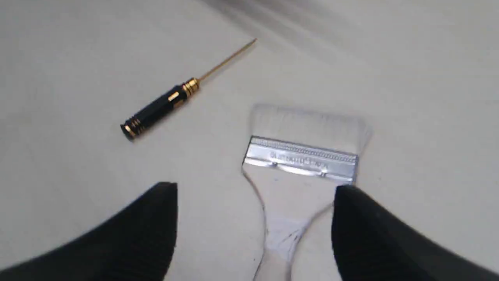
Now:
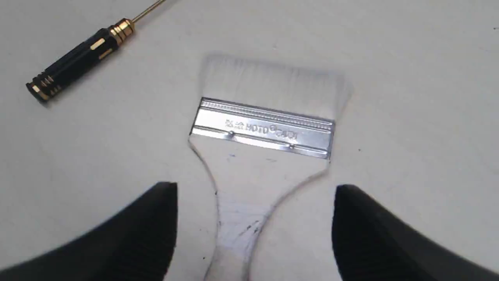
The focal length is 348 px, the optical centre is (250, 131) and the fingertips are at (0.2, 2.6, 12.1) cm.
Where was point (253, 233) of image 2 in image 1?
[294, 240]
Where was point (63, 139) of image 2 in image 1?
[145, 167]
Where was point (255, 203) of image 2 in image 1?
[294, 217]
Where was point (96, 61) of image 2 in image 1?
[171, 108]
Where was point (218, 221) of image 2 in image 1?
[265, 229]
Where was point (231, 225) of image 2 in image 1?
[276, 232]
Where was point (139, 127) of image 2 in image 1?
[203, 158]
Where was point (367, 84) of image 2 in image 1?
[384, 127]
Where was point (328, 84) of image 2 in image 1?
[351, 126]
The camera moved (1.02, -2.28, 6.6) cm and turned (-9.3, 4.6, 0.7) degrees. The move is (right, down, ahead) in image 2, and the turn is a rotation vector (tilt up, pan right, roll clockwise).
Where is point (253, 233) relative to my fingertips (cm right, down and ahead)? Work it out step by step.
Same point in image 1: (294, 240)
Lens distortion: small
With the camera's turn undone = (294, 240) rotated by (9.3, -4.6, -0.7) degrees = (266, 180)
Disparity in y = 180 - 233 = -53 px
Pixels from centre = 180 - 131 = 49 px
Depth = (focal length * move down - pixels from centre * move ahead) / disparity = (348 * (-2.28) - 49 * 6.6) / (-53) = (-793.44 - 323.4) / (-53) = -1116.84 / (-53) = 21.1 cm
Right of the camera = (x - centre x) * depth / focal length = (253 - 250) * 21.1 / 348 = 0.2 cm
Down from the camera = (y - centre y) * depth / focal length = (233 - 131) * 21.1 / 348 = 6.2 cm
From the fingertips = (right, down, depth) - fingertips = (0.2, 6.2, 21.1) - (0.2, 2.6, 12.1) = (0.0, 3.6, 9.0) cm
If I closed now, would that point be between the fingertips? no
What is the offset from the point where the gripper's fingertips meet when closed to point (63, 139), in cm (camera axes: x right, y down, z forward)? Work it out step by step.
Same point in image 1: (145, 167)
Lens distortion: small
With the camera's turn undone = (145, 167) rotated by (9.3, -4.6, -0.7) degrees = (114, 112)
Disparity in x = 114 - 63 = 51 px
Pixels from centre = 114 - 250 = -136 px
Depth = (focal length * move right - pixels from centre * move ahead) / disparity = (348 * 1.02 - (-136) * 6.6) / 51 = (354.96 - (-897.6)) / 51 = 1252.56 / 51 = 24.6 cm
Right of the camera ~ -13.1 cm
Down from the camera ~ 0.5 cm
From the fingertips = (right, down, depth) - fingertips = (-13.1, 0.5, 24.6) - (0.2, 2.6, 12.1) = (-13.3, -2.1, 12.5) cm
If I closed now, would that point be between the fingertips? no
